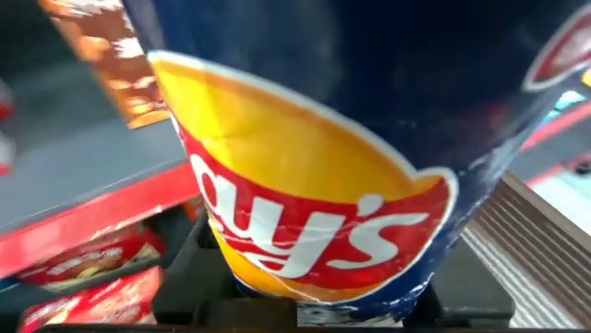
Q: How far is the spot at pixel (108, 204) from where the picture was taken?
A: Somewhere near 31.3 centimetres.
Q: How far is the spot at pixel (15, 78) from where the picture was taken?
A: Somewhere near 41.6 centimetres.
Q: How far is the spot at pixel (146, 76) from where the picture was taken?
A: Somewhere near 30.9 centimetres.
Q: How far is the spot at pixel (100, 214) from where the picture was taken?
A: Somewhere near 31.1 centimetres.
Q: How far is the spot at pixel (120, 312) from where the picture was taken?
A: Somewhere near 51.4 centimetres.
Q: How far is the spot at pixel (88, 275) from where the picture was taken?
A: Somewhere near 58.2 centimetres.
